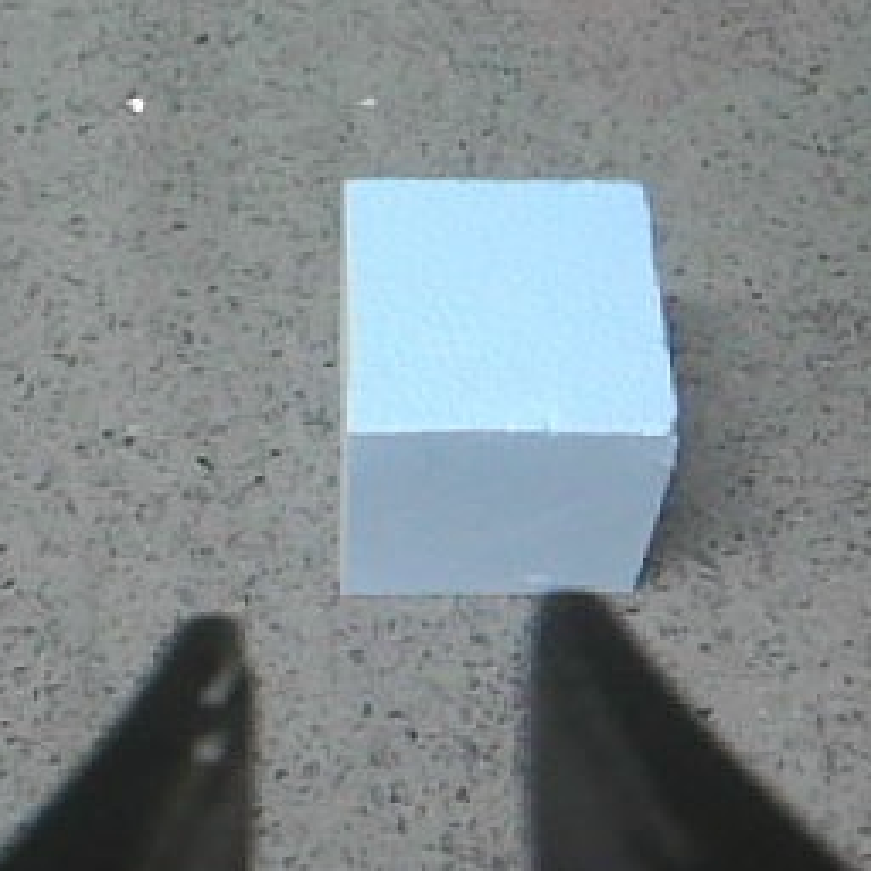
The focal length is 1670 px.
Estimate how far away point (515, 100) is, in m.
0.42
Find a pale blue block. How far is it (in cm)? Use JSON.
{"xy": [505, 321], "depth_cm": 30.5}
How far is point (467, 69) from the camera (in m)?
0.43
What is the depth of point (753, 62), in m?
0.44
